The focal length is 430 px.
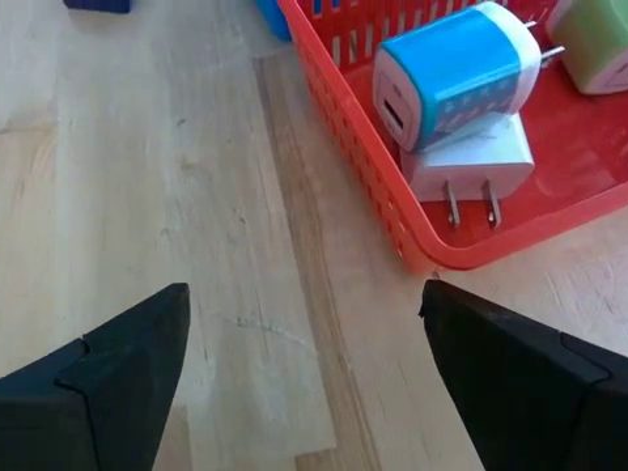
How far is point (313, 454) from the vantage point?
13.0cm

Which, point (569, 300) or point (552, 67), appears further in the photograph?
point (552, 67)

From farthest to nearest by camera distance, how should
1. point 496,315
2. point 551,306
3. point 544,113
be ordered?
point 544,113, point 551,306, point 496,315

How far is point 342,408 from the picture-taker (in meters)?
0.135

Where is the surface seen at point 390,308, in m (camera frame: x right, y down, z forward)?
(0.026, 0.025, 0.148)

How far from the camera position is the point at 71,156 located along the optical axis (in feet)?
0.565

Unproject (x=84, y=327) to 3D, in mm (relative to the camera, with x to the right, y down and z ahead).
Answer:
(-82, 33, 145)

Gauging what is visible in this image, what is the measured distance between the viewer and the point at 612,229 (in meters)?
0.159

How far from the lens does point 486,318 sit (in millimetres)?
85

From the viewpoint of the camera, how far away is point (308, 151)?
0.172 metres

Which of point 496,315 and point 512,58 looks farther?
point 512,58

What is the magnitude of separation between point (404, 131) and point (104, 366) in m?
0.104

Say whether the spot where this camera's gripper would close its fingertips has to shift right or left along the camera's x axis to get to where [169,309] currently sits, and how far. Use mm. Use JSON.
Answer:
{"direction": "left", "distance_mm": 31}

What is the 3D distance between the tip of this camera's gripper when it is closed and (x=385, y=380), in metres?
0.046

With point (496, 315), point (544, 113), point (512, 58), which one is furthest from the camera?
point (544, 113)

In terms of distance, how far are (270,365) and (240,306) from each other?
0.023 meters

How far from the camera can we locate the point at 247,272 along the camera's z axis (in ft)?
0.501

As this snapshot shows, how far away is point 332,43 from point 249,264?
0.312ft

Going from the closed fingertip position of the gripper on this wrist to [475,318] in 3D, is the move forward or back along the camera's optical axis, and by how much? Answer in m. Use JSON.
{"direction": "back", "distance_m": 0.023}

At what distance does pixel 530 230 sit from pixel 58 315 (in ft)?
0.495

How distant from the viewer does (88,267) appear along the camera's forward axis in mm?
153

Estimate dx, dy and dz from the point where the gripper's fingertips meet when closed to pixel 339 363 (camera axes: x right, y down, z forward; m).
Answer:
(0.007, 0.023, 0.031)

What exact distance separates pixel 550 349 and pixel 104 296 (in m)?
0.138

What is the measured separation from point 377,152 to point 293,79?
0.333 ft

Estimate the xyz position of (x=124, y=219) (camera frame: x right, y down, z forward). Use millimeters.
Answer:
(-74, -6, 161)

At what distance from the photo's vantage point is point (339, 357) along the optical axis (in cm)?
14.1
